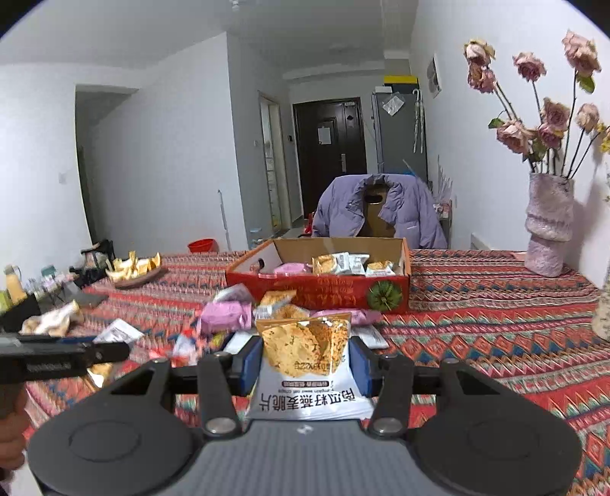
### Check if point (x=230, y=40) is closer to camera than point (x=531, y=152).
no

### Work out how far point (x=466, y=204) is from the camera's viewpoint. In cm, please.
152 cm

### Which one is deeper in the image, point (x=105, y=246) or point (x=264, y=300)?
point (x=105, y=246)

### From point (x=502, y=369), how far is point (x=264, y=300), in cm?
36 cm

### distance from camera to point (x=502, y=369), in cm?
28 cm

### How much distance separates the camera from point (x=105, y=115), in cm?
282 cm

